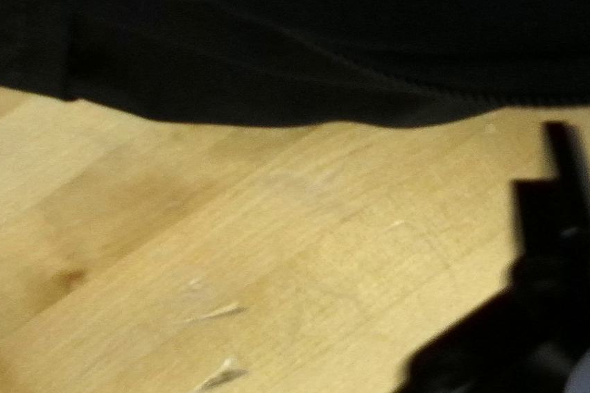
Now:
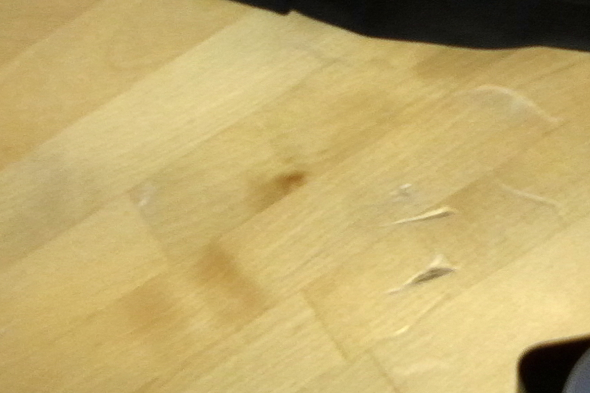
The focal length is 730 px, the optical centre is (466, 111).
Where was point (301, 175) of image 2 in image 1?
[84, 272]
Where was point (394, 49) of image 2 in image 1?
[184, 133]
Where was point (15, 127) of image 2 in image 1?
out of view
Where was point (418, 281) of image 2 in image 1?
[209, 386]
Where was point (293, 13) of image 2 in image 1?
[76, 99]
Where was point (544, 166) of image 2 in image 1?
[343, 255]
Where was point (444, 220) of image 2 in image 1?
[237, 317]
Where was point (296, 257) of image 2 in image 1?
[78, 362]
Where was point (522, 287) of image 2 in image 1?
[322, 389]
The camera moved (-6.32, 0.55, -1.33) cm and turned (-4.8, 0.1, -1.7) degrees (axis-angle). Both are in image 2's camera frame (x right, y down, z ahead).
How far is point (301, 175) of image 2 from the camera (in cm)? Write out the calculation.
Same point in image 1: (84, 272)
Lens distortion: small
Without the rotation = (84, 272) rotated by (4.8, -0.1, 1.7) degrees = (84, 198)
Disparity in x = 84 - 301 = -217 px
Pixels from centre = 84 - 466 = -382 px
Depth = (focal length * move right - pixels from centre * move ahead) / disparity = (730 * (-6.32) - (-382) * (-1.33)) / (-217) = (-4613.6 - 508.06) / (-217) = -5121.66 / (-217) = 23.6 cm
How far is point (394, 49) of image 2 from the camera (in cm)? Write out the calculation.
Same point in image 1: (184, 133)
Lens distortion: small
Without the rotation = (184, 133) rotated by (4.8, -0.1, 1.7) degrees = (182, 63)
Disparity in x = 182 - 394 = -212 px
Pixels from centre = 182 - 466 = -284 px
Depth = (focal length * move right - pixels from centre * move ahead) / disparity = (730 * (-6.32) - (-284) * (-1.33)) / (-212) = (-4613.6 - 377.72) / (-212) = -4991.32 / (-212) = 23.5 cm
